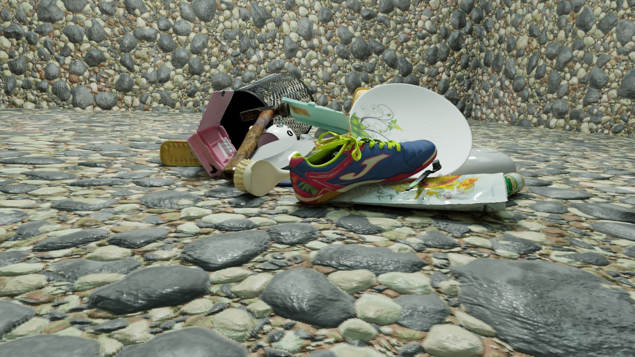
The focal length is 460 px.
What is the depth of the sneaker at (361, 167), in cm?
70.2
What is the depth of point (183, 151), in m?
0.964
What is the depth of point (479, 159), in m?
0.948
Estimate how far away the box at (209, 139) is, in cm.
94.8
